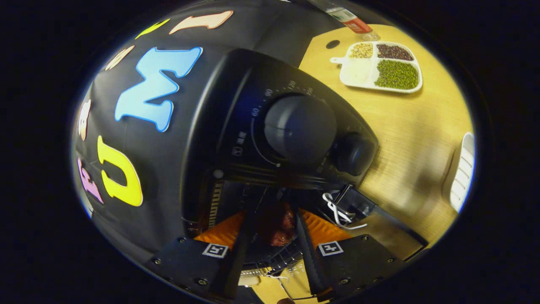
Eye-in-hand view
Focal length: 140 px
> Tell me how far into the scene the surface at x=362, y=80 sits, measured from the camera. I need it in centimetres.
14.2 cm
> Depth check: which is nearer the camera, the surface at x=349, y=169 or the surface at x=182, y=210?
The surface at x=182, y=210
> Which one is less deep in the scene, the surface at x=264, y=161 or the surface at x=349, y=184?
The surface at x=264, y=161
